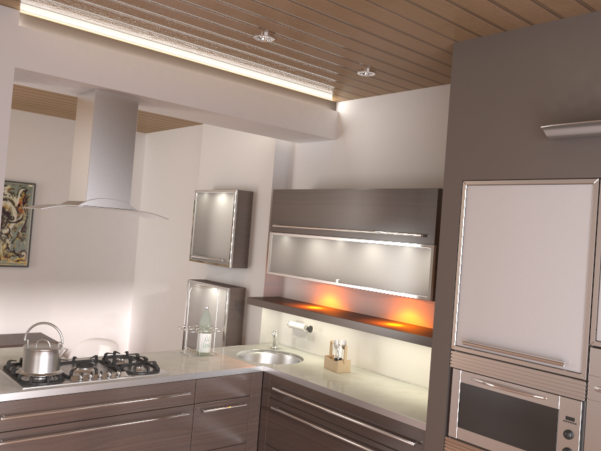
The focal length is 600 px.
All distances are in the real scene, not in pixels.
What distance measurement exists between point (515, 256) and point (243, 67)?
6.26ft

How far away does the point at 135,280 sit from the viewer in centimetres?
638

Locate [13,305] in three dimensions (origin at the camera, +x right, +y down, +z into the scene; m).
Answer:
(-2.71, 0.76, 5.61)

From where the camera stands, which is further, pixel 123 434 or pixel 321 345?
pixel 321 345

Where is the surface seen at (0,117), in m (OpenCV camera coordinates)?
(-1.40, -0.50, 2.76)

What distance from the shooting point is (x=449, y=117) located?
280cm

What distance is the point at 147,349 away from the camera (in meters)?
6.07

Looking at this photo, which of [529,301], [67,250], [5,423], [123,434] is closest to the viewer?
[529,301]

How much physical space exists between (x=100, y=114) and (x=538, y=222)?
223cm

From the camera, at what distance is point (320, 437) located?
132 inches

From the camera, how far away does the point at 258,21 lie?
8.89ft

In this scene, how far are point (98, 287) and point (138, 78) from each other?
137 inches

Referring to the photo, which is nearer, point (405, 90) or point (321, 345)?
point (405, 90)

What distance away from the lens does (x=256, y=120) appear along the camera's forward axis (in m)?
3.74

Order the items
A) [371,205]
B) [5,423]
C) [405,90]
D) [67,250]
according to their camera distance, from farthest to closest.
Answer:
[67,250], [405,90], [371,205], [5,423]

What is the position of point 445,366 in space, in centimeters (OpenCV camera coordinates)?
(66, 64, 273)

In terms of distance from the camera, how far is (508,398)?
250 centimetres

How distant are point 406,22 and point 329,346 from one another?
7.60 feet

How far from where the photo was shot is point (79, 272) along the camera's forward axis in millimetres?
6008

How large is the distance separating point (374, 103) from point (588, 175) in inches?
73.7

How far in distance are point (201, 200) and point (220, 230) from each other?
401 millimetres

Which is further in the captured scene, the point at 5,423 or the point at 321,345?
the point at 321,345

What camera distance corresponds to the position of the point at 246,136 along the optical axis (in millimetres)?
4779
